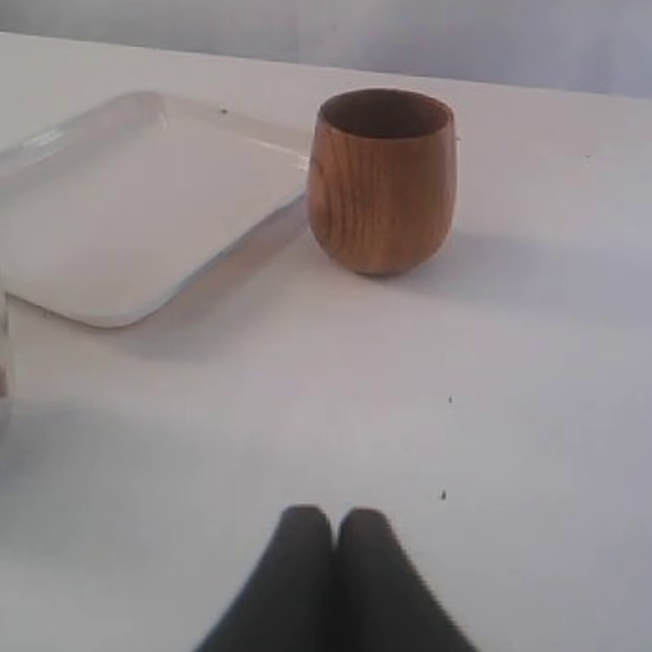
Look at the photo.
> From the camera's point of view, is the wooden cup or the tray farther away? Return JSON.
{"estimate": "tray"}
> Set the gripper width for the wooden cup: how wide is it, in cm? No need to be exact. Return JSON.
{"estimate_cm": 7}
